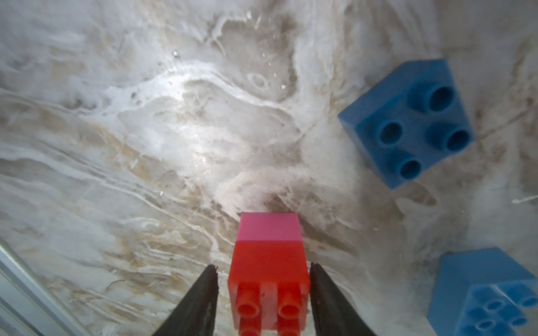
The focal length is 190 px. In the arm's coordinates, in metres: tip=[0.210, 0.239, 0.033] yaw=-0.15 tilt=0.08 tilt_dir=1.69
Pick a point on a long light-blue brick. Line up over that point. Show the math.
Long light-blue brick: pixel (489, 293)
Where the gripper would land: (266, 274)
Offset right in the picture ≈ 0.116 m
Offset up in the picture ≈ -0.010 m
Picture right, in the arm's axes = (cos(yaw), sin(yaw)) = (cos(-0.15), sin(-0.15)) = (0.989, -0.149)
Picture up, in the arm's axes = (-sin(yaw), cos(yaw)) = (0.149, 0.989)
Move = offset right · picture right + offset up · picture up = 0.116 · (0.989, -0.149) + (-0.010) · (0.149, 0.989) = (0.113, -0.027) m
New position = tip + move = (0.210, 0.239) + (0.113, -0.027) = (0.323, 0.212) m
Distance to move = √(0.113² + (-0.027)²) = 0.116 m
Lined up before moving (within 0.02 m)? 0.116 ≥ 0.02, so no
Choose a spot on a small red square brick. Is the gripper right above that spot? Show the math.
Small red square brick: pixel (269, 279)
Where the gripper would land: (266, 274)
Offset right in the picture ≈ 0.002 m
Offset up in the picture ≈ 0.015 m (measured in the arm's xy plane; from this camera angle, the point appears below the landing spot)
Picture right, in the arm's axes = (cos(yaw), sin(yaw)) = (cos(-0.15), sin(-0.15)) = (0.989, -0.149)
Picture up, in the arm's axes = (-sin(yaw), cos(yaw)) = (0.149, 0.989)
Move = offset right · picture right + offset up · picture up = 0.002 · (0.989, -0.149) + 0.015 · (0.149, 0.989) = (0.004, 0.015) m
New position = tip + move = (0.210, 0.239) + (0.004, 0.015) = (0.214, 0.254) m
Distance to move = √(0.004² + 0.015²) = 0.016 m
Lined up (within 0.02 m)? 0.016 < 0.02, so yes
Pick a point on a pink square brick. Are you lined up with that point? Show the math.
Pink square brick: pixel (269, 227)
Where the gripper would land: (266, 274)
Offset right in the picture ≈ 0.001 m
Offset up in the picture ≈ 0.019 m
Picture right, in the arm's axes = (cos(yaw), sin(yaw)) = (cos(-0.15), sin(-0.15)) = (0.989, -0.149)
Picture up, in the arm's axes = (-sin(yaw), cos(yaw)) = (0.149, 0.989)
Move = offset right · picture right + offset up · picture up = 0.001 · (0.989, -0.149) + 0.019 · (0.149, 0.989) = (0.004, 0.019) m
New position = tip + move = (0.210, 0.239) + (0.004, 0.019) = (0.214, 0.258) m
Distance to move = √(0.004² + 0.019²) = 0.019 m
Lined up (within 0.02 m)? 0.019 < 0.02, so yes
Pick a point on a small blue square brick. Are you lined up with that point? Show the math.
Small blue square brick: pixel (408, 125)
Where the gripper would land: (266, 274)
Offset right in the picture ≈ 0.048 m
Offset up in the picture ≈ 0.071 m
Picture right, in the arm's axes = (cos(yaw), sin(yaw)) = (cos(-0.15), sin(-0.15)) = (0.989, -0.149)
Picture up, in the arm's axes = (-sin(yaw), cos(yaw)) = (0.149, 0.989)
Move = offset right · picture right + offset up · picture up = 0.048 · (0.989, -0.149) + 0.071 · (0.149, 0.989) = (0.058, 0.063) m
New position = tip + move = (0.210, 0.239) + (0.058, 0.063) = (0.268, 0.302) m
Distance to move = √(0.058² + 0.063²) = 0.086 m
Lined up (within 0.02 m)? 0.086 ≥ 0.02, so no
